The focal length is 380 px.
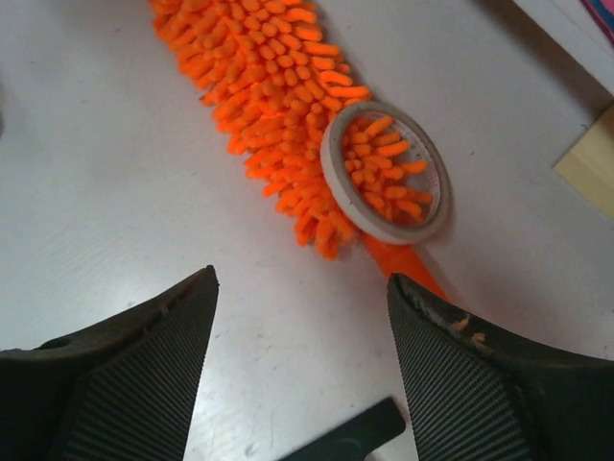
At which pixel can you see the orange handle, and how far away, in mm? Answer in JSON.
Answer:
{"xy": [403, 264], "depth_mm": 225}

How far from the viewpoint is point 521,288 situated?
0.251 meters

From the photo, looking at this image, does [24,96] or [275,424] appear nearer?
[275,424]

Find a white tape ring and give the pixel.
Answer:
[384,173]

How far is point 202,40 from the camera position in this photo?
0.802 ft

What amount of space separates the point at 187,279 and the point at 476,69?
257 mm

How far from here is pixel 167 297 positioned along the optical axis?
11.2cm

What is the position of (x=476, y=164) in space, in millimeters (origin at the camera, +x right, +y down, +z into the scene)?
(119, -49, 264)

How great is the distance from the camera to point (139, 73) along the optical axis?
27.7 centimetres

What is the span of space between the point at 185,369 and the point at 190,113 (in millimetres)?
208

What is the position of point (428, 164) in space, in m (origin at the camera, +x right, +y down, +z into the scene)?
(0.082, -0.047, 0.254)

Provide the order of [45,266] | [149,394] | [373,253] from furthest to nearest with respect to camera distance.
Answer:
1. [45,266]
2. [373,253]
3. [149,394]

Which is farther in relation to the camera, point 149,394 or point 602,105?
point 602,105

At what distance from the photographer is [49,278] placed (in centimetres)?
25.6

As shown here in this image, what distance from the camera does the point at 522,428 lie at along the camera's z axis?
2.41 inches

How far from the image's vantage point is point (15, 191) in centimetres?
26.5

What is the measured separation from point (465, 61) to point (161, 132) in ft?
0.741

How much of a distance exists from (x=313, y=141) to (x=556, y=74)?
0.630 ft

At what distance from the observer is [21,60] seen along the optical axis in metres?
0.280
